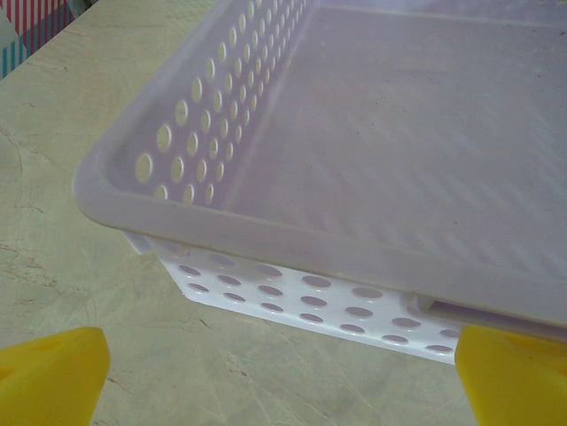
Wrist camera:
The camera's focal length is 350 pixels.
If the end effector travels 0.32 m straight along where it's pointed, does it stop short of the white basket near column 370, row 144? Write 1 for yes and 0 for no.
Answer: 0
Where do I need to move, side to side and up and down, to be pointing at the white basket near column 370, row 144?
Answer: 0.056 m to the right and 0.017 m up.
